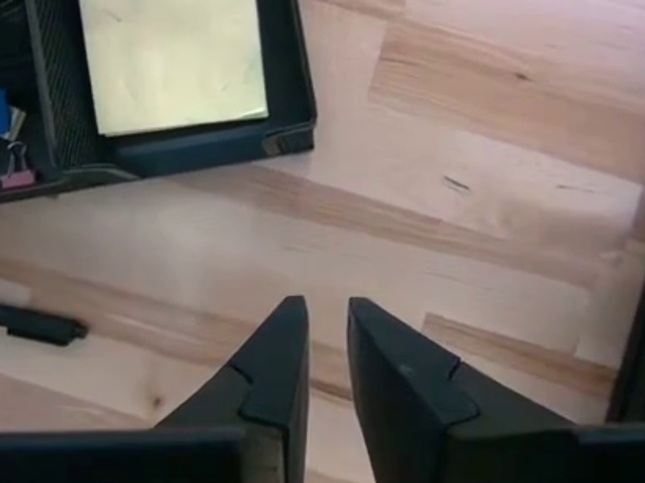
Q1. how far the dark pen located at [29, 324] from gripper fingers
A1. About 7.6 inches.

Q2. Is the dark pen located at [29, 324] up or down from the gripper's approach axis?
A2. Down.

